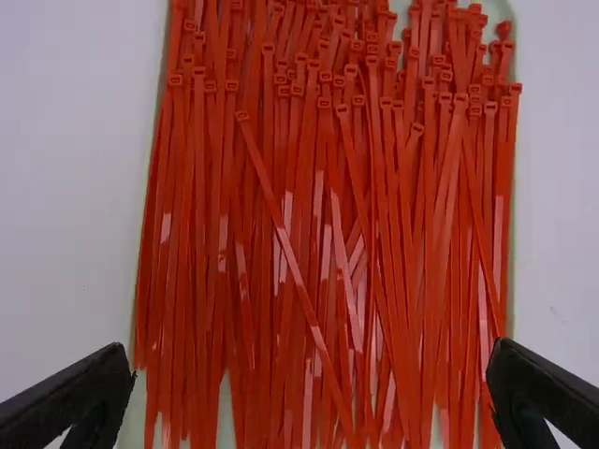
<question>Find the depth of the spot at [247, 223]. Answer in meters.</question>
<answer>0.244 m</answer>
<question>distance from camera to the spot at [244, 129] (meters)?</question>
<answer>0.248 m</answer>
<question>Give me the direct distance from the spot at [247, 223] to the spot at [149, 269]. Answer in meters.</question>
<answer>0.070 m</answer>
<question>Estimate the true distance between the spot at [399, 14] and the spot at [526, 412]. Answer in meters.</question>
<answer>0.287 m</answer>
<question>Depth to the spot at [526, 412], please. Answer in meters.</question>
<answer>0.081 m</answer>
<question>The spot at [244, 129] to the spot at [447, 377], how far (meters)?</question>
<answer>0.221 m</answer>
